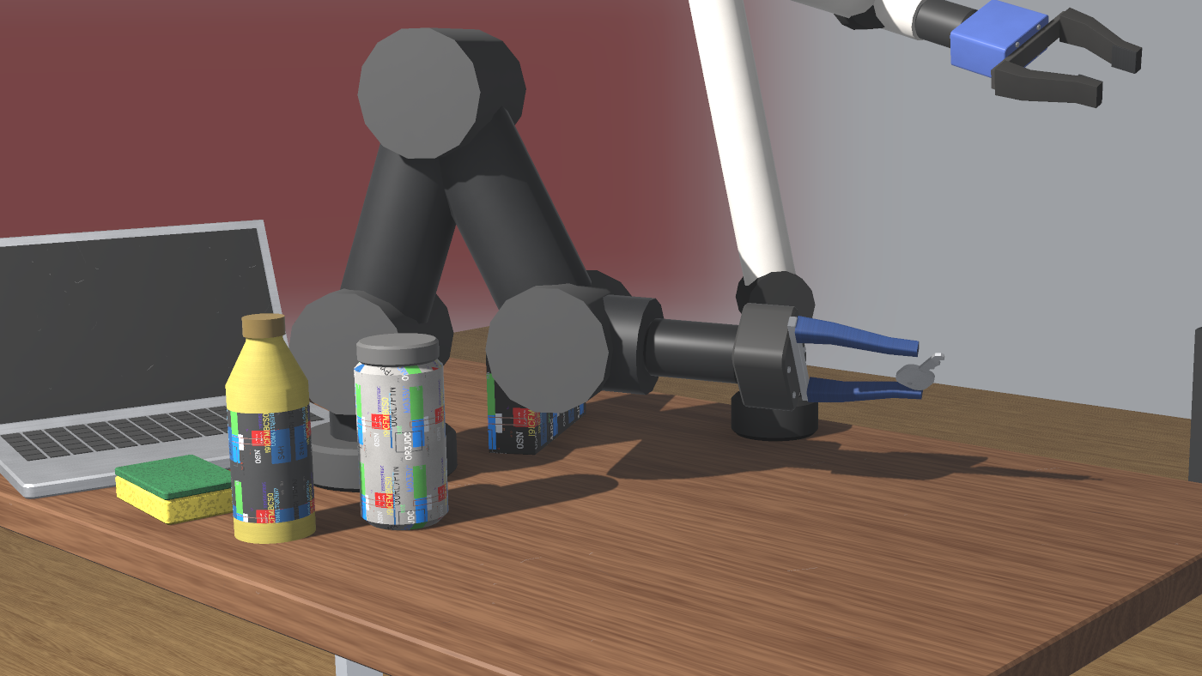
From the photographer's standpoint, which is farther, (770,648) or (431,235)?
(431,235)

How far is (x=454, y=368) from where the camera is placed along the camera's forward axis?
1768 millimetres

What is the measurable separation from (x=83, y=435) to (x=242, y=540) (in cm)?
35.3

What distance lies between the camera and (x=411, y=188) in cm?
123.4

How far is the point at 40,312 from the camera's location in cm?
148.3

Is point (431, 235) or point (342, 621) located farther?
point (431, 235)

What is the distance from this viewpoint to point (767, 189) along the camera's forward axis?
138.1cm

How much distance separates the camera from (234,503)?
114.2cm

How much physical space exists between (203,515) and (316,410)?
0.320 meters

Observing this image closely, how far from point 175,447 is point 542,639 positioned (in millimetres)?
556

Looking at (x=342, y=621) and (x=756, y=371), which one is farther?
(x=756, y=371)

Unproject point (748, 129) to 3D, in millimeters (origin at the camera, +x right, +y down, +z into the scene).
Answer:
(126, -178, 1368)

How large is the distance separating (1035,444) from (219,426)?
4.119 m

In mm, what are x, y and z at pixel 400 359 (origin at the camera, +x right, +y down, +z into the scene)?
(-142, 16, 1136)

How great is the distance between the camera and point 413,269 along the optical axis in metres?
1.254

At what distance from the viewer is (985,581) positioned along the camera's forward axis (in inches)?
40.30

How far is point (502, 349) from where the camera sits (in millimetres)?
1233

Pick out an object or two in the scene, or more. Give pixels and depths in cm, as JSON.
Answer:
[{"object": "sponge", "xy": [176, 488], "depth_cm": 119.0}, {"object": "key", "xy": [919, 373], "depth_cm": 118.6}]
